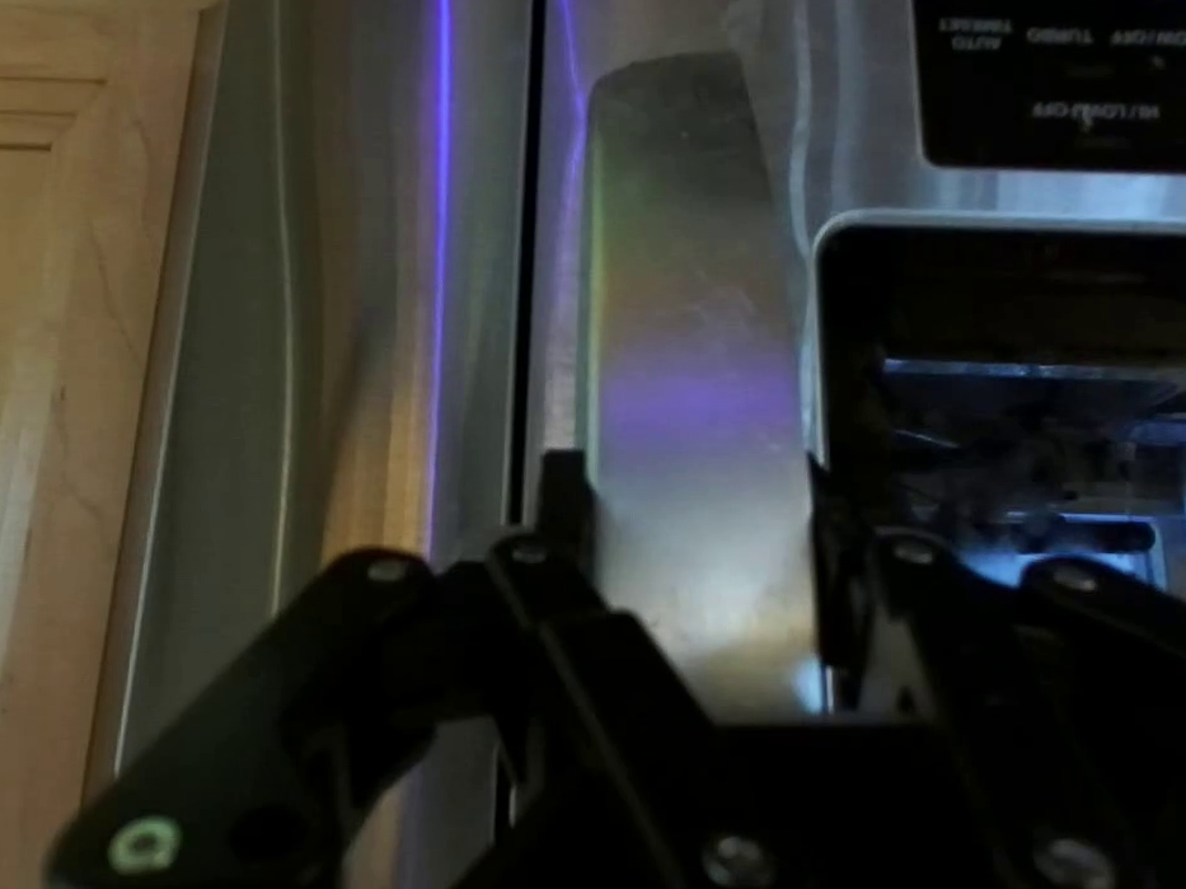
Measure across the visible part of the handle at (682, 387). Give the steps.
Actual span ≈ 3.9 cm
Endpoints: (576, 394), (798, 381)
Span in pixels = sqrt((798 - 576)^2 + (394 - 381)^2) = 222 px
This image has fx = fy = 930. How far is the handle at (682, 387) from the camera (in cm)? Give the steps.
Distance from the camera = focal length * actual span / span in pixels = 930 * 3.9 / 222 = 16.3 cm
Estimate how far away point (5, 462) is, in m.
0.282
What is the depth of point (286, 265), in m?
0.212
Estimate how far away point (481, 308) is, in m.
0.201
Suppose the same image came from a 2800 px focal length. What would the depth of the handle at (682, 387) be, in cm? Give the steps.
Distance from the camera = focal length * actual span / span in pixels = 2800 * 3.9 / 222 = 49.2 cm
